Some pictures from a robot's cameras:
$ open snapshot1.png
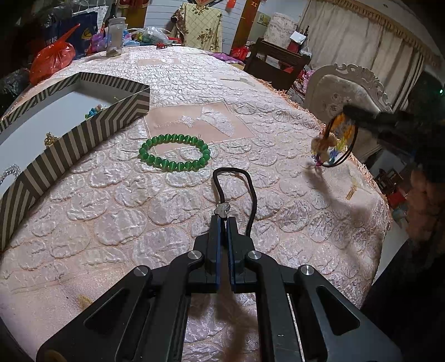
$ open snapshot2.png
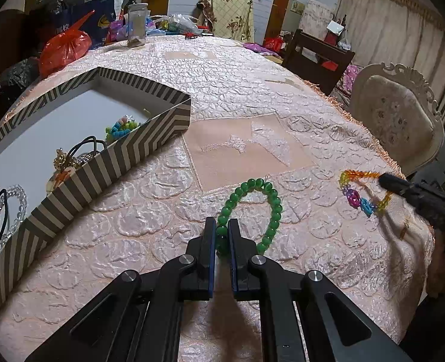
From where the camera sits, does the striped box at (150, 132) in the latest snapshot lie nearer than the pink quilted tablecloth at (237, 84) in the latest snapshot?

yes

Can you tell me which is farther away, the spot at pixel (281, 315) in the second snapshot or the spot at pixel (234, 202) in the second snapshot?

That's the spot at pixel (234, 202) in the second snapshot.

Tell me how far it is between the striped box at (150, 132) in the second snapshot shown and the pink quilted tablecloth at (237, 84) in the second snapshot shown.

It's about 219 mm.

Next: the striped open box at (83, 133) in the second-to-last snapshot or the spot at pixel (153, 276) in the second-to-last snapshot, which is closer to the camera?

The spot at pixel (153, 276) in the second-to-last snapshot, I think.

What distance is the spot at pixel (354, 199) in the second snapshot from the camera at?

167 mm, roughly.

